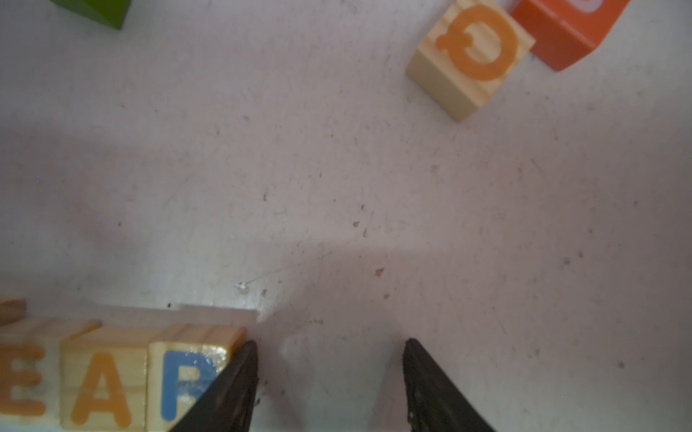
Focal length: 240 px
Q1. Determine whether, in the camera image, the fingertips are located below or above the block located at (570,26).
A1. below

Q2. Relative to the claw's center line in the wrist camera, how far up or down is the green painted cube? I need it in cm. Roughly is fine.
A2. up 11 cm

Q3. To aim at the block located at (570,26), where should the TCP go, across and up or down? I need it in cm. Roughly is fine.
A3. right 8 cm / up 11 cm

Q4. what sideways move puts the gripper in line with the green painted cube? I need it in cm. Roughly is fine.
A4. left 9 cm

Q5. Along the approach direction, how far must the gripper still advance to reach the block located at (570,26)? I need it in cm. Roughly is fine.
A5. 4 cm

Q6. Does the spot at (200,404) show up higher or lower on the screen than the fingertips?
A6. lower

